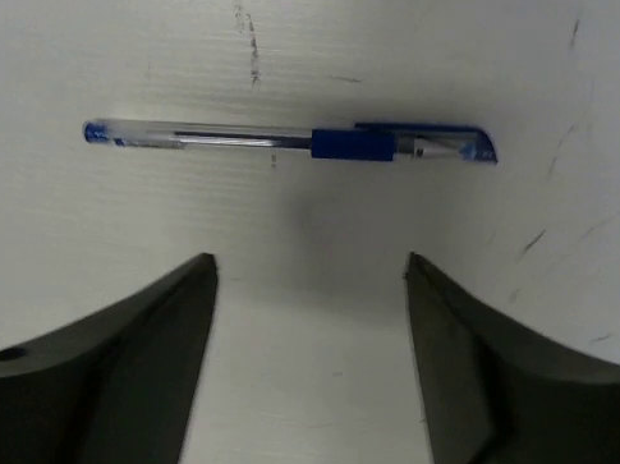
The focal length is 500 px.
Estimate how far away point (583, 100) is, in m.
0.170
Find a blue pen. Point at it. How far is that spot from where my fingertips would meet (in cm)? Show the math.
Where the fingertips would meet: pixel (311, 266), depth ≈ 14.9 cm
Blue pen: pixel (381, 142), depth ≈ 17.4 cm
Forward = object depth − fingertip depth = 17.4 − 14.9 = 2.5 cm
Right of the fingertips ≈ 2.3 cm
Down from the fingertips ≈ -4.0 cm
Straight-line distance = √(forward² + right² + down²) = √(2.5² + 2.3² + (-4.0)²) = 5.2 cm
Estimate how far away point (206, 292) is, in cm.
14.0
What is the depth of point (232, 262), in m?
0.212
